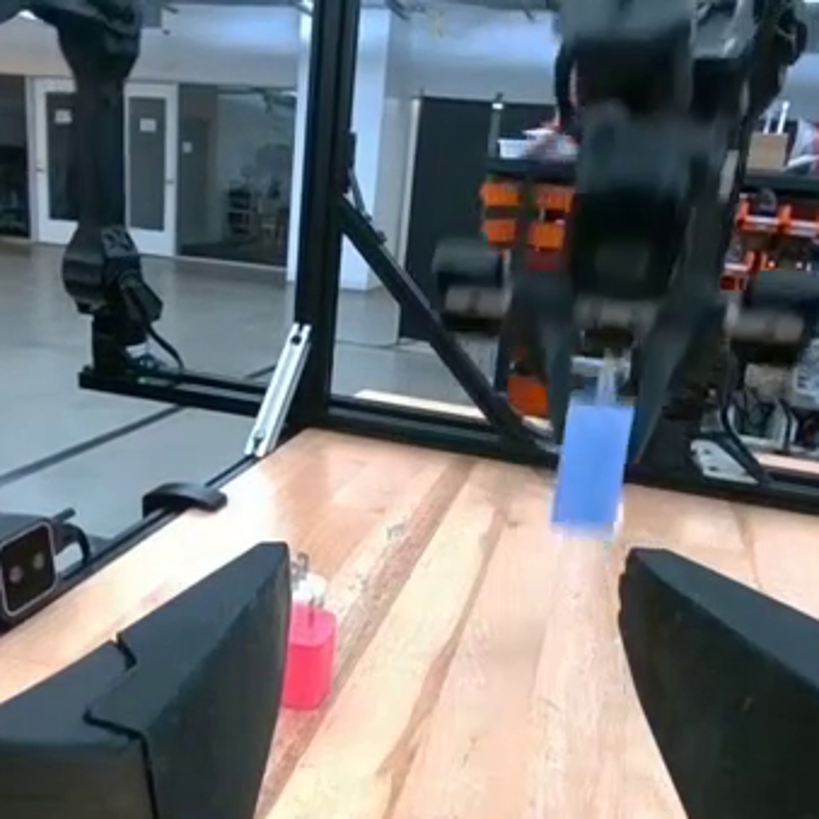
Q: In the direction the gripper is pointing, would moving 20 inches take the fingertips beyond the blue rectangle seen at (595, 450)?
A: yes
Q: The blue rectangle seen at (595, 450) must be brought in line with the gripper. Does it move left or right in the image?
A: left
